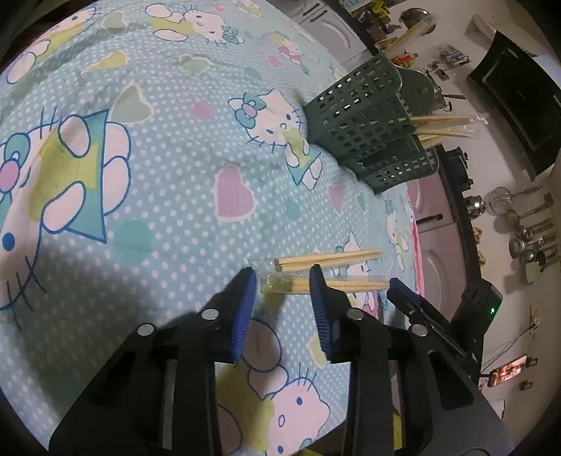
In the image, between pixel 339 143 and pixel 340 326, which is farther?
pixel 339 143

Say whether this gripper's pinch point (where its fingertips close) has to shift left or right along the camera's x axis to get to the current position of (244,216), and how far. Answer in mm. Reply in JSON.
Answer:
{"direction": "left", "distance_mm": 22}

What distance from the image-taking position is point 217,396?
8.3 centimetres

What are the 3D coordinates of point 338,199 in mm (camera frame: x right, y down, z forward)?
(63, -26, 225)

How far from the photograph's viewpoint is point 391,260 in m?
0.302

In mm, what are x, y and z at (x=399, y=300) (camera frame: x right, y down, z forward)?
(140, 91, 216)

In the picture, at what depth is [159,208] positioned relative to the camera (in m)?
0.095

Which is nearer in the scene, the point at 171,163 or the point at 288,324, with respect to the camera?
the point at 171,163

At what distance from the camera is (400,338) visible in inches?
2.57

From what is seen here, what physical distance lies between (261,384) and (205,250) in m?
0.088

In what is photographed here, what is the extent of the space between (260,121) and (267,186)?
0.205 ft

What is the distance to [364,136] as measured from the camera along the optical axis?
212mm

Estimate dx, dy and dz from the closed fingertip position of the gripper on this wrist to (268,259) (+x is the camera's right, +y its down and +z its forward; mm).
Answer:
(-8, -12, 6)

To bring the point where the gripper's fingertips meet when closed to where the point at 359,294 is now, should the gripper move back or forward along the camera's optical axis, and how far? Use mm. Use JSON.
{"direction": "forward", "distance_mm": 78}

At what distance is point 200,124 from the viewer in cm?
12.4

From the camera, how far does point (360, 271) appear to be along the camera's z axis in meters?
0.220

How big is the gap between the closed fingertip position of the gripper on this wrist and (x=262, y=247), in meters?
0.023

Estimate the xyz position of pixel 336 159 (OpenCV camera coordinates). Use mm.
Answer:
(69, -79, 252)

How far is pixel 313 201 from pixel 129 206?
14.6 cm

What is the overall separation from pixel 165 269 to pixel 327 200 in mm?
161

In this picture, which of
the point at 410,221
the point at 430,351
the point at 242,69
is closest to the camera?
the point at 430,351

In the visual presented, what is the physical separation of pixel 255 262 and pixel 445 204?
71.1 centimetres

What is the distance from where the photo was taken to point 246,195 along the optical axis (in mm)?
138

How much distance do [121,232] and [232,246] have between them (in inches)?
2.42

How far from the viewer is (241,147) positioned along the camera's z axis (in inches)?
5.70

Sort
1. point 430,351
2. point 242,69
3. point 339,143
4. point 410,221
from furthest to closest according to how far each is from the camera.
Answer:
point 410,221 > point 339,143 > point 242,69 > point 430,351
